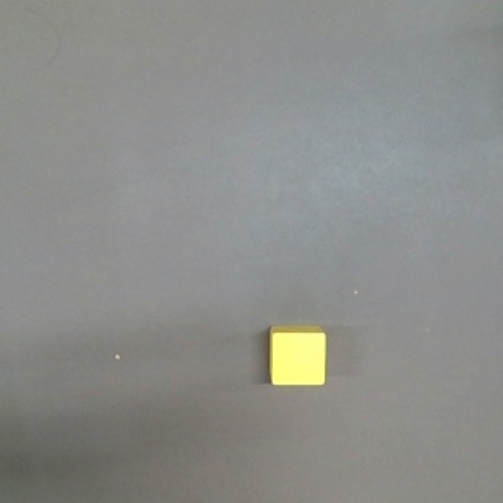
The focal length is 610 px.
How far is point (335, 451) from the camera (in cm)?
62.3
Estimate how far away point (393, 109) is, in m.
0.58
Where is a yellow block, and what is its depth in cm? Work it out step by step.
Position in the image: (295, 342)
Edges: (298, 325), (298, 385)
Apparent span = 385 - 325 = 60 px
Actual span ≈ 5.7 cm
Distance from the camera = focal length * actual span / apparent span = 610 * 5.7 / 60 = 58.0 cm
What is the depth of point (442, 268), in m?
0.60
